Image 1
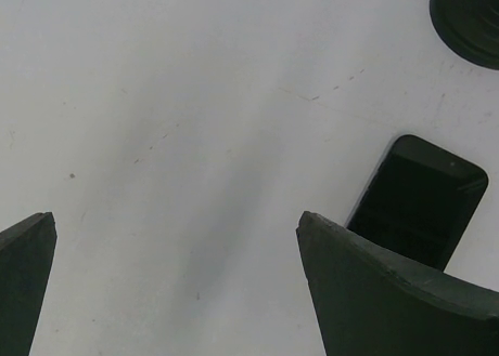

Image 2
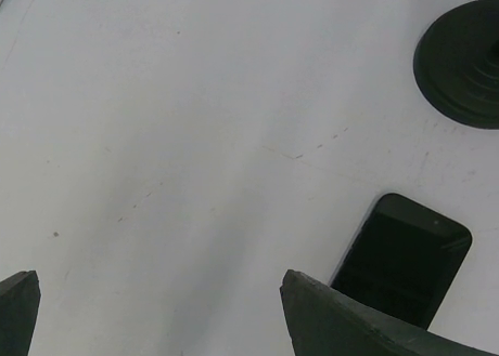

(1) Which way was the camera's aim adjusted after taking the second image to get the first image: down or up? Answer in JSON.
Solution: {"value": "down"}
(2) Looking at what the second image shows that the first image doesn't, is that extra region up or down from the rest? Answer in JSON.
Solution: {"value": "up"}
